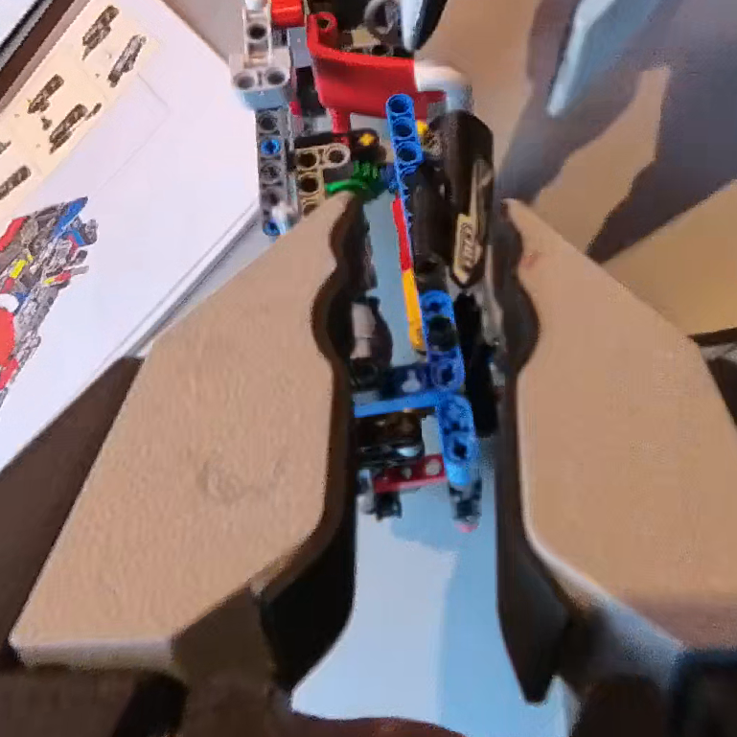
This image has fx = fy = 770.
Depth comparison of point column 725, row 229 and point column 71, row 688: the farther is point column 725, row 229.
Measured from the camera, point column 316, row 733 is 259 mm away.
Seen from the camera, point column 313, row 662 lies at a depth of 82 mm.
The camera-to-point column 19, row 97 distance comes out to 430 mm.
